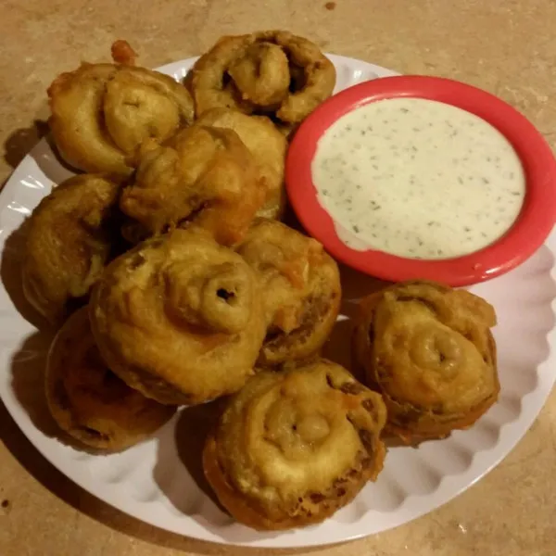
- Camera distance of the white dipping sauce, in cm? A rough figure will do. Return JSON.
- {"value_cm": 37}
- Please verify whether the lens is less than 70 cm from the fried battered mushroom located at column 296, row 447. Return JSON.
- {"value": true}
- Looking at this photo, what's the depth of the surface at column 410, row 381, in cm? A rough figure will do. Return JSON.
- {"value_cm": 31}
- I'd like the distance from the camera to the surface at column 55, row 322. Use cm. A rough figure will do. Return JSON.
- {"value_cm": 34}
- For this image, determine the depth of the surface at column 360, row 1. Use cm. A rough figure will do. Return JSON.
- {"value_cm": 48}
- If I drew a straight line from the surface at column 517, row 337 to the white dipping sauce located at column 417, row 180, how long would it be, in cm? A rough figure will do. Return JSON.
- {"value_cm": 6}
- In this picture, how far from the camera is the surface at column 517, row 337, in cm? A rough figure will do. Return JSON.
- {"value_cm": 35}
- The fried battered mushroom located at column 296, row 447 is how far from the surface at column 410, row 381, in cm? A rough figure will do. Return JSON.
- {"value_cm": 4}
